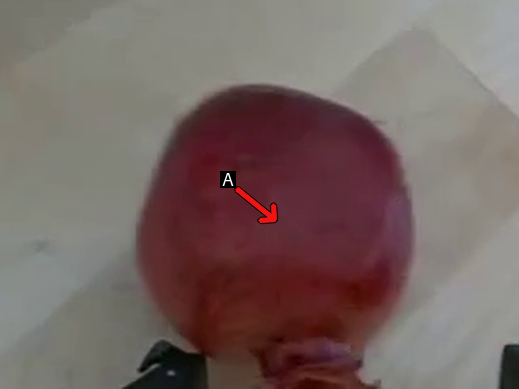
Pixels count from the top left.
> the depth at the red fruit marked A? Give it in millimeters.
95
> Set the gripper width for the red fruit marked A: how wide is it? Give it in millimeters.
45
